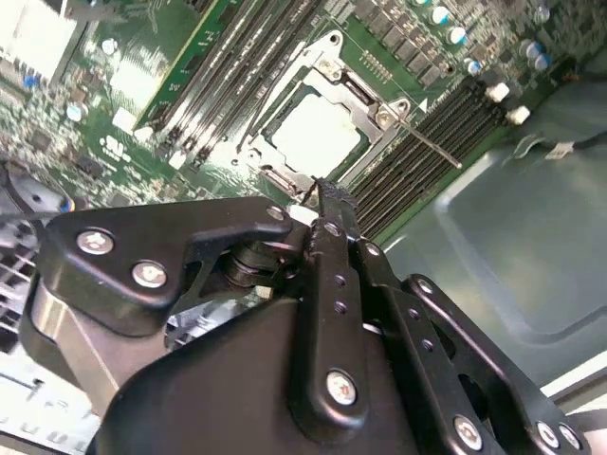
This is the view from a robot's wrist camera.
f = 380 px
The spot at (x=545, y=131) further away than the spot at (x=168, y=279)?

Yep.

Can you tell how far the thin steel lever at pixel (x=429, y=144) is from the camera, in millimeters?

236

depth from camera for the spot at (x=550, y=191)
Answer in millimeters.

189

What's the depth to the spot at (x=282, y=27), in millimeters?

202

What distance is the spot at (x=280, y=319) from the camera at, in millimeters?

80

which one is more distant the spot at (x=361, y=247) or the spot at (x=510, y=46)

spot at (x=510, y=46)

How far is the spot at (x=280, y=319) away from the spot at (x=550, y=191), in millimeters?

174

